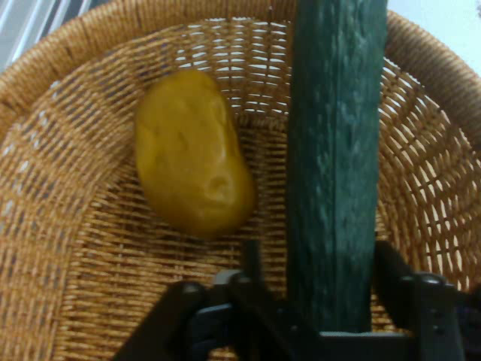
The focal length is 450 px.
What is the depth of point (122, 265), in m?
0.26
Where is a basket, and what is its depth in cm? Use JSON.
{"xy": [60, 165], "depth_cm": 26.3}
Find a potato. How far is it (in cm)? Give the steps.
Location: (192, 154)
Edge pixels: (164, 78), (214, 237)
Size in pixels = sqrt((214 - 164)^2 + (237 - 78)^2) = 167 px
True size: about 9.1 cm
Distance from the camera = focal length * true size / size in pixels = 450 * 9.1 / 167 = 24.5 cm
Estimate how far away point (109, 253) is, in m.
0.26
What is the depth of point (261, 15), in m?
0.25
